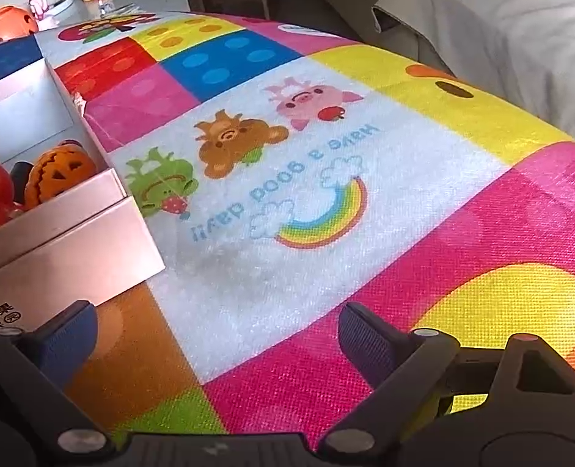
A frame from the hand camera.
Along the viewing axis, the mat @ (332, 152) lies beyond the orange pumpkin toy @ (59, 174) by 3.7 centimetres.
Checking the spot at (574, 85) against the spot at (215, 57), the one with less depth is the spot at (215, 57).
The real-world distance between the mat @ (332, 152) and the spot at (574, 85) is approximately 41.9 centimetres.
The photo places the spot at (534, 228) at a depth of 20.2 centimetres.
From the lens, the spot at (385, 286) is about 20.2 centimetres away.
